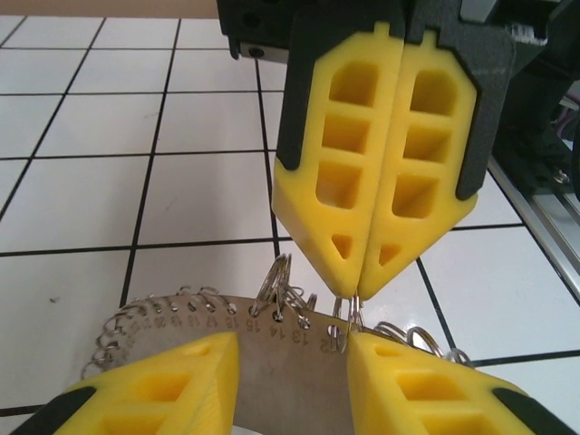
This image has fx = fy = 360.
Estimate depth: the spot at pixel (439, 302). [m]

It's about 0.235 meters away.

Can you tell how far the spot at pixel (241, 191) is from the camera? [m]

Looks like 0.291 meters.

Which one is farther, camera-wise: the spot at pixel (242, 279) or the spot at pixel (359, 405)?

the spot at pixel (242, 279)

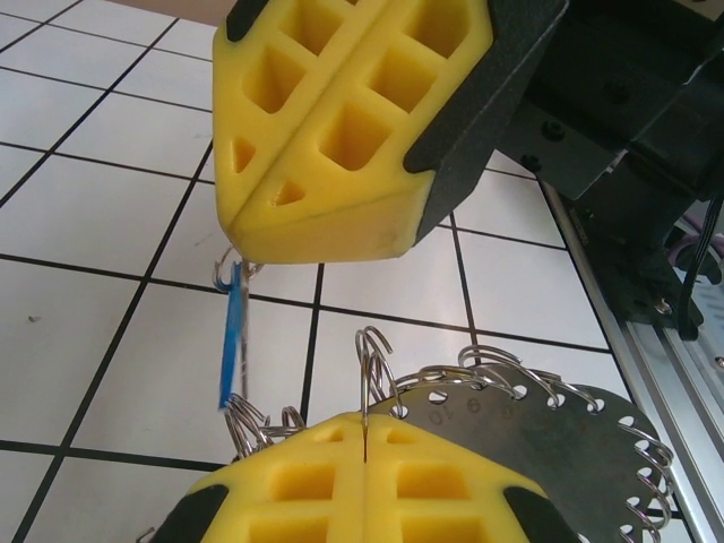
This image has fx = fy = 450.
Estimate depth: the spot at pixel (405, 128). [m]

It's about 0.076 meters away.

Can you tell how far the spot at pixel (575, 229) is from the camera? [m]

Looks like 0.388 meters.

Which one is farther, camera-wise: the spot at pixel (442, 488) or the spot at pixel (145, 83)?

the spot at pixel (145, 83)

